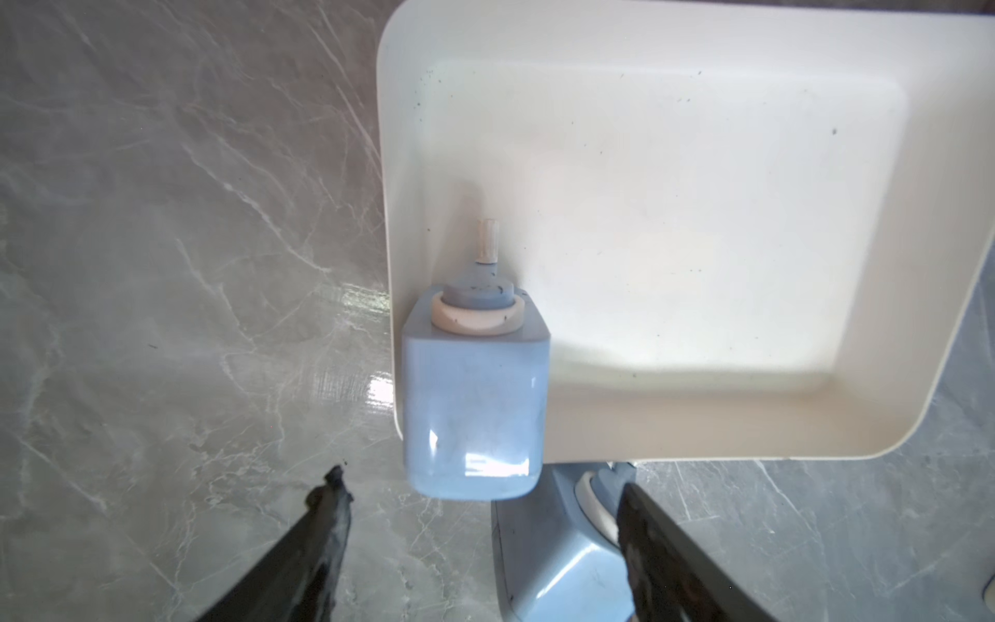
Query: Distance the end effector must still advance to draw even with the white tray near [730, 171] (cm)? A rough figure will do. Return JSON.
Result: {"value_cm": 13}
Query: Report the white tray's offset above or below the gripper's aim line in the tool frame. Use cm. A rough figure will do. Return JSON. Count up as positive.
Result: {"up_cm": 6}
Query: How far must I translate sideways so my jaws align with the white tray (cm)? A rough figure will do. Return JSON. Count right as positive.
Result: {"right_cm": 13}
